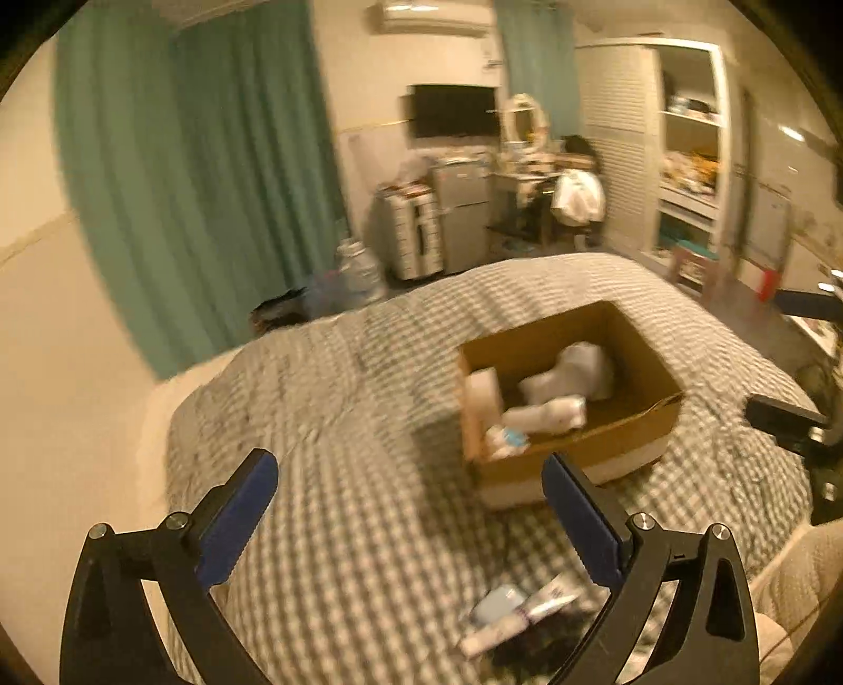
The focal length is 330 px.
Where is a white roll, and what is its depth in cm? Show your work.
Location: (484, 398)
Opposite edges: (476, 370), (491, 427)
Size in the image = √((491 − 476)² + (427 − 370)²) = 59 px
Actual size ≈ 7.1 cm
Depth = focal length × actual size ÷ size in the image = 330 × 7.1 ÷ 59 = 39.7 cm
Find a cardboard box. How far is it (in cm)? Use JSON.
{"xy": [627, 429], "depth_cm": 23.3}
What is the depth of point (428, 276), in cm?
227.1
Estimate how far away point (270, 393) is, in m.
0.504
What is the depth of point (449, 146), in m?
2.080
